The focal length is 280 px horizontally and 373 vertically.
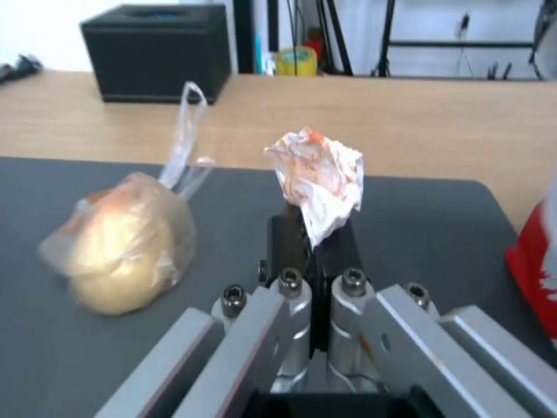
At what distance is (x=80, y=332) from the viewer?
0.197 m

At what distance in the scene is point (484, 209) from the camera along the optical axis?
284 mm

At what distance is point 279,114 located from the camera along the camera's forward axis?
0.407 meters

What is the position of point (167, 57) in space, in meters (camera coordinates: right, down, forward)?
(-0.171, -0.174, 0.428)

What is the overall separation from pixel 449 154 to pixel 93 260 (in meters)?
0.381

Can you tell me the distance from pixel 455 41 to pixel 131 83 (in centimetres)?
284.8

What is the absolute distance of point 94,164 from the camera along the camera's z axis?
0.340 meters

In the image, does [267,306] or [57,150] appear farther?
[57,150]

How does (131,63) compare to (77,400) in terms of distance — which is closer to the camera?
(77,400)

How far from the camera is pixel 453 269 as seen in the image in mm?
237

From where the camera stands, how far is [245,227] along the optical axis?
0.857 feet

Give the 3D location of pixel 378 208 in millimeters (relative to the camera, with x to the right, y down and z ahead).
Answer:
(98, -1, 283)

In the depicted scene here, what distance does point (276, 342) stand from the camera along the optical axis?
81 mm

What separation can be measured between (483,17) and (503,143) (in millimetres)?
2707

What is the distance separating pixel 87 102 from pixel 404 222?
19.86 inches

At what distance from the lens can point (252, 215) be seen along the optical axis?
0.890 ft

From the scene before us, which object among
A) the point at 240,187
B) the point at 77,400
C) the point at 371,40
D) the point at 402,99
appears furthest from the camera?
the point at 371,40
